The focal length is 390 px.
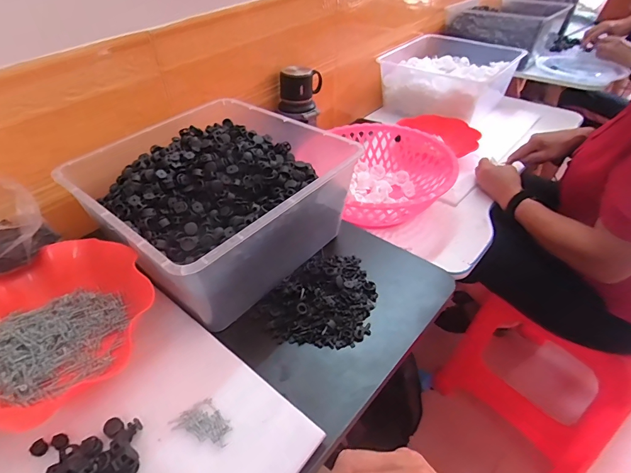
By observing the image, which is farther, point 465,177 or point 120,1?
point 120,1

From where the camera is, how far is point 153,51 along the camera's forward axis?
58.9 centimetres

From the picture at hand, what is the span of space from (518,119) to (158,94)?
2.848 ft

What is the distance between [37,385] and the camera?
399 mm

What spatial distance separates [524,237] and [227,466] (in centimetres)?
61.7

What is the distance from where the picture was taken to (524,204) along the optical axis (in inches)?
28.28

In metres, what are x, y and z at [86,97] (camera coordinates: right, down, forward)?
(-0.325, -0.198, 0.547)

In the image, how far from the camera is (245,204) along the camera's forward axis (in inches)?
19.58

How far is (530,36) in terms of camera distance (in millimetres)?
1120

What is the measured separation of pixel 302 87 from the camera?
0.77 m

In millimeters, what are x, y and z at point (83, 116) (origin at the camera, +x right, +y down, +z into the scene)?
(-333, -172, 552)

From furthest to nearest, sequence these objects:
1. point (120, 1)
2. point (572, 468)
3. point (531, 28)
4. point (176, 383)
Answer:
point (120, 1)
point (531, 28)
point (572, 468)
point (176, 383)

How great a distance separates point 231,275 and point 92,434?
0.648 ft

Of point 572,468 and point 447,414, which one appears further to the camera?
point 447,414

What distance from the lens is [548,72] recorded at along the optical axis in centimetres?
112.5

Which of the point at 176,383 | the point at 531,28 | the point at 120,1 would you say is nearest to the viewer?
the point at 176,383

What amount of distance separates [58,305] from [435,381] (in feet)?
3.45

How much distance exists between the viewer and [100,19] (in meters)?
1.65

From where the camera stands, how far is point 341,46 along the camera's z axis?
91.9cm

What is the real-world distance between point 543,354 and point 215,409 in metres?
1.17

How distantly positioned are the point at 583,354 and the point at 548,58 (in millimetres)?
841

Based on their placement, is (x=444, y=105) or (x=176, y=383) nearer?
(x=176, y=383)

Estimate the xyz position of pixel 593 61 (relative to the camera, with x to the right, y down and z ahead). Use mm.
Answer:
(808, -508, 1160)
